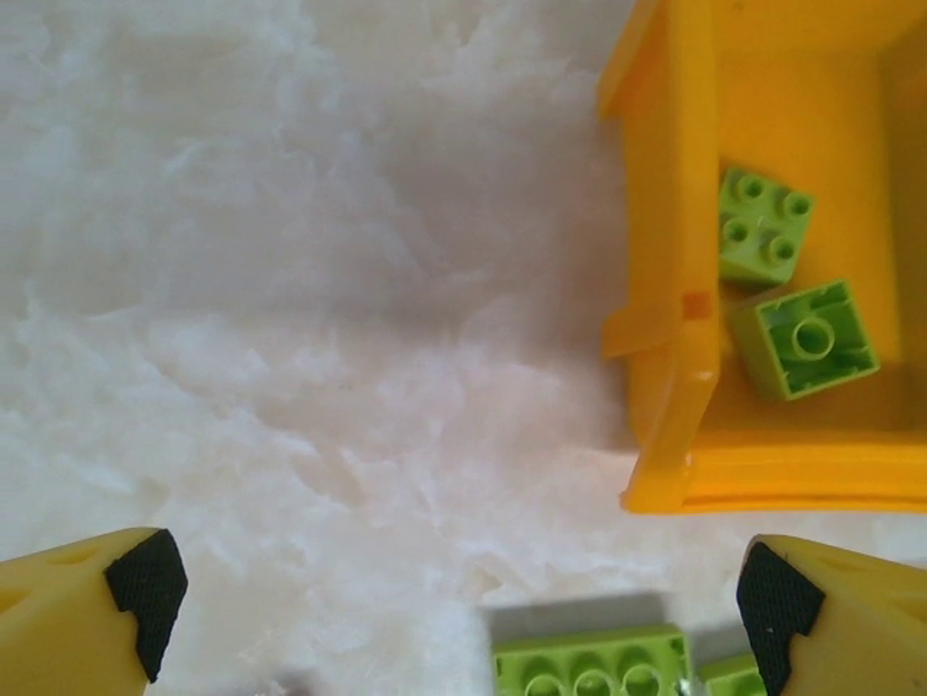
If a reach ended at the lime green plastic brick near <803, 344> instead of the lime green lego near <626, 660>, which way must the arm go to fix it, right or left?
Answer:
left
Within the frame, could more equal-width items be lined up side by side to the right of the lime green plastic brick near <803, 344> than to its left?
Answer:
no
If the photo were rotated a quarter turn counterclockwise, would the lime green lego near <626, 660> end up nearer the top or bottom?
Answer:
top
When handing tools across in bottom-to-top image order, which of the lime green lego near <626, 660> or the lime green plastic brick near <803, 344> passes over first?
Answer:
the lime green lego
